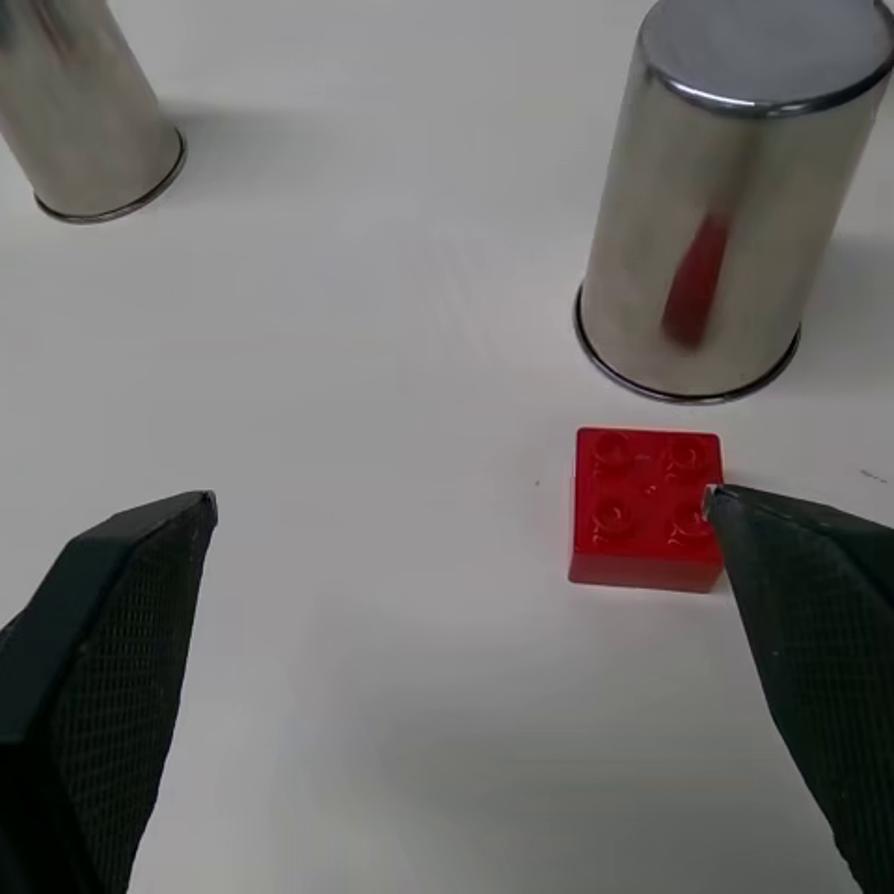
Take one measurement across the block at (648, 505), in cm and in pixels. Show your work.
Real size ~ 3.6 cm
Opposite edges: (645, 587), (651, 431)
Apparent size = sqrt((651 - 645)**2 + (587 - 431)**2) = 156 px
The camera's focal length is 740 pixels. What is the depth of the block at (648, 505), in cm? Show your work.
Distance from the camera = focal length * real size / apparent size = 740 * 3.6 / 156 = 17.1 cm
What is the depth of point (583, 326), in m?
0.214
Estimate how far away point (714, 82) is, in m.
0.145
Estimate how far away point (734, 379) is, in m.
0.194
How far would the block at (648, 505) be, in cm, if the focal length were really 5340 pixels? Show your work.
Distance from the camera = focal length * real size / apparent size = 5340 * 3.6 / 156 = 123.2 cm
